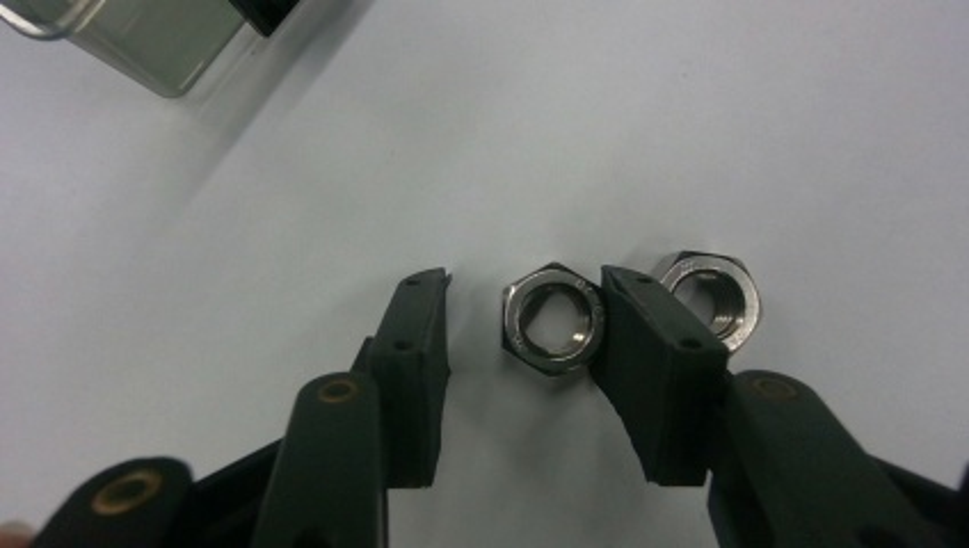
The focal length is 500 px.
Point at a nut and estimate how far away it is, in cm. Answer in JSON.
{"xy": [554, 279], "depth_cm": 8.9}
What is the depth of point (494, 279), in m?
0.11
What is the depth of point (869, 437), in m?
0.11
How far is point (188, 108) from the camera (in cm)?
11.4
